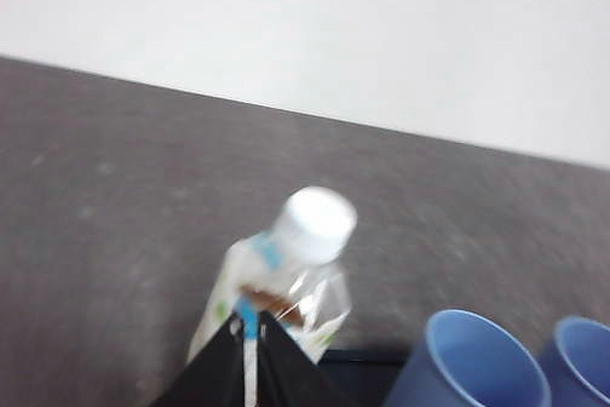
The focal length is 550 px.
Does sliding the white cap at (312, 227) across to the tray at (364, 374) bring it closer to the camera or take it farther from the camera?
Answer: farther
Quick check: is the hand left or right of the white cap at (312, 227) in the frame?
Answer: left
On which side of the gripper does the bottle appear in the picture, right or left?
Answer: right
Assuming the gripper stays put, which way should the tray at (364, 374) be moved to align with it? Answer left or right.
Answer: left
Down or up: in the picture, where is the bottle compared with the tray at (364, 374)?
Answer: up
